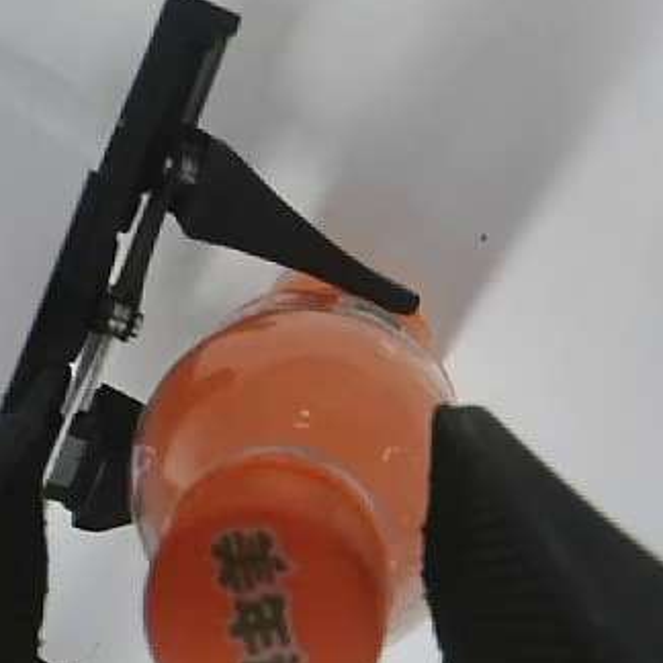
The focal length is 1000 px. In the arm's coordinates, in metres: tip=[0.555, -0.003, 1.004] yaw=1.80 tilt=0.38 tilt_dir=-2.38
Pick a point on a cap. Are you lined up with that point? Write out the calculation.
Cap: at (262, 616)
Where the gripper would land: (244, 477)
Error right in the picture ≈ 0.003 m
Error up in the picture ≈ -0.015 m
Picture right, in the arm's axes = (cos(yaw), sin(yaw)) = (cos(1.80), sin(1.80)) = (-0.227, 0.974)
Picture up, in the arm's axes = (-sin(yaw), cos(yaw)) = (-0.974, -0.227)
Move = error right · picture right + error up · picture up = 0.003 · (-0.227, 0.974) + (-0.015) · (-0.974, -0.227) = (0.014, 0.006) m
Target = tip + move = (0.555, -0.003) + (0.014, 0.006) = (0.569, 0.003) m
Length of the move = √(0.014² + 0.006²) = 0.015 m
Lined up (within 0.02 m)? 0.015 < 0.02, so yes
